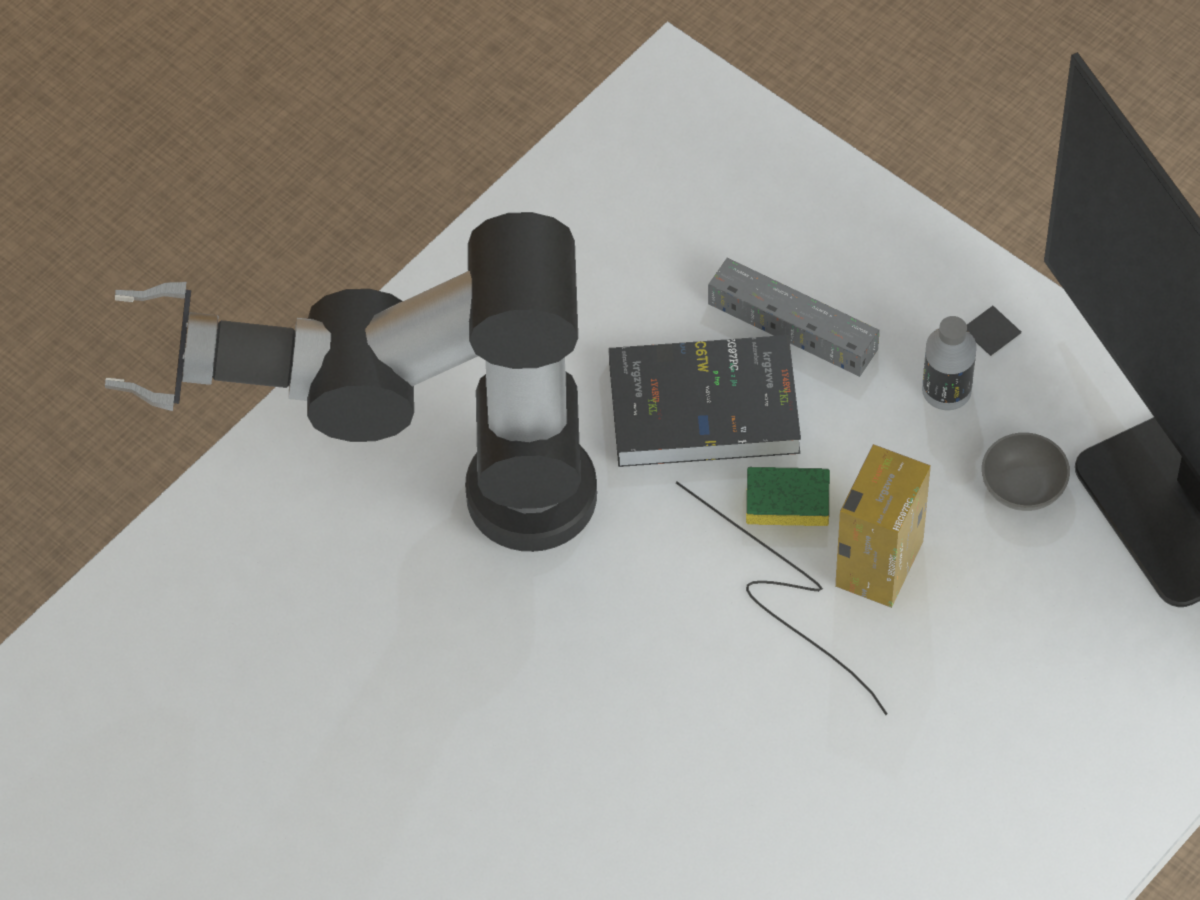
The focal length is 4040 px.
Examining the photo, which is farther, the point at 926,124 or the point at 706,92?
the point at 926,124

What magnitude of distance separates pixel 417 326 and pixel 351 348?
74mm

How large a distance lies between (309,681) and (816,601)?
55.1 centimetres

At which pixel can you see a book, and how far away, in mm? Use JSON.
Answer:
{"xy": [704, 401], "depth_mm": 4451}

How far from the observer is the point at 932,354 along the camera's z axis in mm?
4405

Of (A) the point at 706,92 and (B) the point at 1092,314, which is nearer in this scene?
(B) the point at 1092,314

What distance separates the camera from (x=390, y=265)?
542.7cm

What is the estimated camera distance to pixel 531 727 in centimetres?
427.6

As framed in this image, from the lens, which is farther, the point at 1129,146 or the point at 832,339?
the point at 832,339

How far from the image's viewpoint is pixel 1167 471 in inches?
173.87

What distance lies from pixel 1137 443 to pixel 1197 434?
170 millimetres

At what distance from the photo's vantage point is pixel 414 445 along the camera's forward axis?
4.46 metres

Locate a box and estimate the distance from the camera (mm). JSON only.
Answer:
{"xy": [882, 525], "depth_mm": 4213}

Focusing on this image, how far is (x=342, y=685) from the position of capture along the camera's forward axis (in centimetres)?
430.7

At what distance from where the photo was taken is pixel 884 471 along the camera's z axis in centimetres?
424.7

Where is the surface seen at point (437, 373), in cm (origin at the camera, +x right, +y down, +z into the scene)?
(-16.6, -7.8, 412.0)

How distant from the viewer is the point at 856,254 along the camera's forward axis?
4587mm

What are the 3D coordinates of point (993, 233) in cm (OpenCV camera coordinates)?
(52.9, -29.1, 543.7)

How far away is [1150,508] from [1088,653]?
190mm
